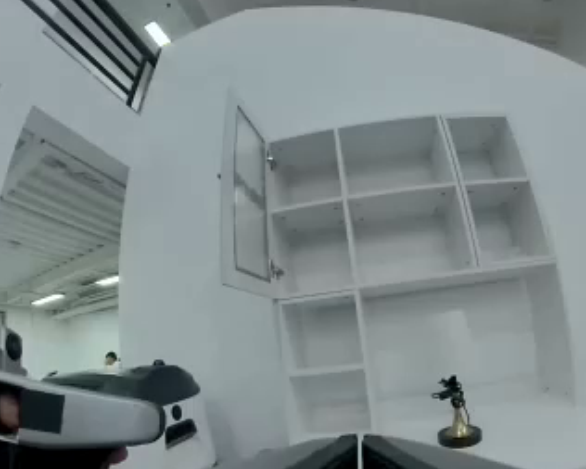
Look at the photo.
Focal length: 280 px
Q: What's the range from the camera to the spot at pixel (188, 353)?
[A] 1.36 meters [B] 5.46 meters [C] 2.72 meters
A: A
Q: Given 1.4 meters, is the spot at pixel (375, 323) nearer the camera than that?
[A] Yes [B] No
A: A
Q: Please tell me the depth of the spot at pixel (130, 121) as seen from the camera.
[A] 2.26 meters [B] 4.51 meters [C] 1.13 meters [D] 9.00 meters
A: A
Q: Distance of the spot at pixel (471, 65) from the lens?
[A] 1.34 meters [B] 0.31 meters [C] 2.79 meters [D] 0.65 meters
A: A
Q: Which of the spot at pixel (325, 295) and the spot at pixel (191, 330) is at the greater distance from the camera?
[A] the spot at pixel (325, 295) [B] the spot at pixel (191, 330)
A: B
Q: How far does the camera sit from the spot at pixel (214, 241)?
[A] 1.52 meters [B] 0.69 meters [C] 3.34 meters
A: A
